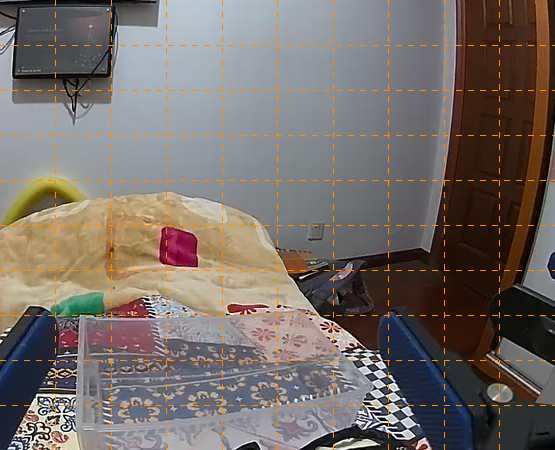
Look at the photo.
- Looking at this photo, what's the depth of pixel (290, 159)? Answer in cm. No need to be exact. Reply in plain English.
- 182 cm from the camera.
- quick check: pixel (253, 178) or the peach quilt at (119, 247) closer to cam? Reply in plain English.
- Pretty sure it's the peach quilt at (119, 247).
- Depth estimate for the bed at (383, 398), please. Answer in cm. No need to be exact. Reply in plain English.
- I'd estimate 42 cm.
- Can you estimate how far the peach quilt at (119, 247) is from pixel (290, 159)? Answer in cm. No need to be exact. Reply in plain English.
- Best guess: 120 cm.
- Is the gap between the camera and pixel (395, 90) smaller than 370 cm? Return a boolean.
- True
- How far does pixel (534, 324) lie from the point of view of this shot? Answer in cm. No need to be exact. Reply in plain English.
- About 10 cm.
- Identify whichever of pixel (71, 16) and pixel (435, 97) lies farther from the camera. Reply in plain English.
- That's pixel (435, 97).
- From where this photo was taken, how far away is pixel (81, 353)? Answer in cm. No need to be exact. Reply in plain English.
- That's 30 cm.
